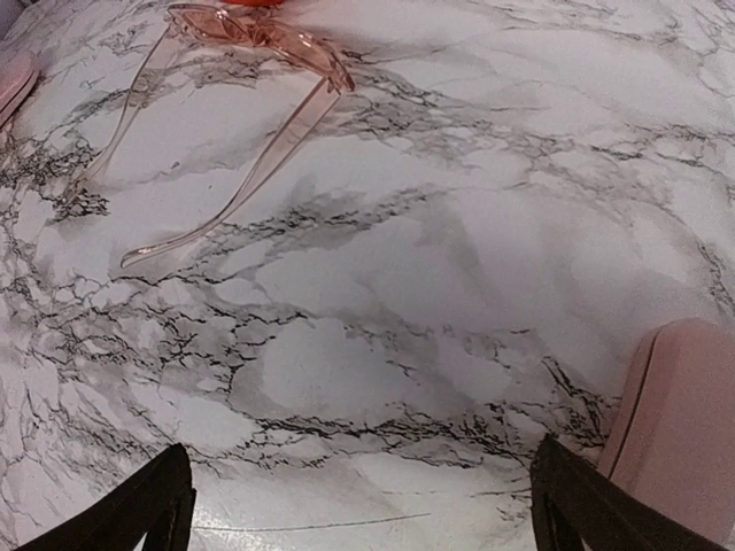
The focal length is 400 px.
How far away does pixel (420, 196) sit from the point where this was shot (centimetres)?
18 centimetres
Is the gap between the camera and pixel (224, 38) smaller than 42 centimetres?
yes
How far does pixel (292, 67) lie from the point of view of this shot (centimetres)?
22 centimetres
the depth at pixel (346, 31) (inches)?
9 inches
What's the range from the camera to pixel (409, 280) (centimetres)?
17 centimetres
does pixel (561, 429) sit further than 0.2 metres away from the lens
no
